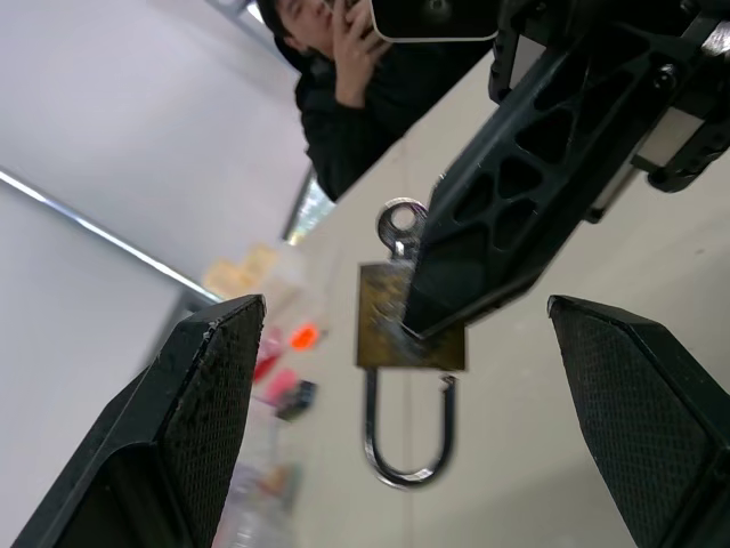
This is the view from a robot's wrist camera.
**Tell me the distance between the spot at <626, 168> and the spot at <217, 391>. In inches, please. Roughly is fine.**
Roughly 4 inches

